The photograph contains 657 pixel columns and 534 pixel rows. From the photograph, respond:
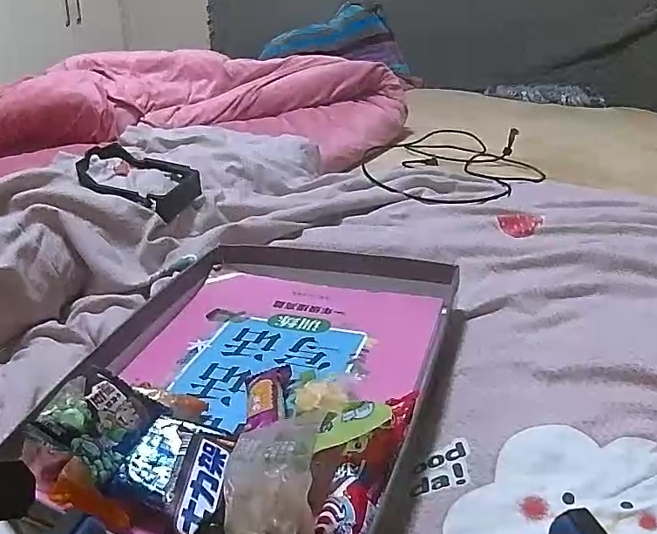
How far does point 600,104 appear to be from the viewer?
5.608ft

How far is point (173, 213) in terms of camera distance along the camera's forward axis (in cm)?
58.4

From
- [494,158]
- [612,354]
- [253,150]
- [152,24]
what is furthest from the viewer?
[152,24]

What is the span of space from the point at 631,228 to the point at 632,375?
0.33 meters

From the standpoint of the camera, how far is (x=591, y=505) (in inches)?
9.16

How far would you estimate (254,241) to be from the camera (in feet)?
1.77

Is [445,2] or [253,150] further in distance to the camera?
[445,2]

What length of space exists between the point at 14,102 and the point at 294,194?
55.9 centimetres

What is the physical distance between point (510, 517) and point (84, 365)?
288mm

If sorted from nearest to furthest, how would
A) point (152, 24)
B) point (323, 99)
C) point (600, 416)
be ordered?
point (600, 416) → point (323, 99) → point (152, 24)

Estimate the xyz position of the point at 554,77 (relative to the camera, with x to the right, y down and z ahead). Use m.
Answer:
(0.868, -0.776, 1.879)

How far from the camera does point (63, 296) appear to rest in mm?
481

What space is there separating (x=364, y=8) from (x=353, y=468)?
7.276 ft

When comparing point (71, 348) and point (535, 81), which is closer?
point (71, 348)

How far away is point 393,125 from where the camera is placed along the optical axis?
3.564ft

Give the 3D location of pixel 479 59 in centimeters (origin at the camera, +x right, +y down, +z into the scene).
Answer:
(59.4, -85.3, 198.7)

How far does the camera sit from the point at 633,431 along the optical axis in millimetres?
262

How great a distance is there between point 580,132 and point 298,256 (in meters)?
1.04

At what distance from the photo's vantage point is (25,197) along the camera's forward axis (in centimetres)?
50.0

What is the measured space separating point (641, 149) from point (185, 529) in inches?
47.84

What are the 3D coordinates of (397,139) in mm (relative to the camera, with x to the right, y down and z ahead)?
(147, -277, 1127)

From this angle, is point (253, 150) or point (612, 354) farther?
point (253, 150)

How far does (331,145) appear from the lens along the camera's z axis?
89.7 cm
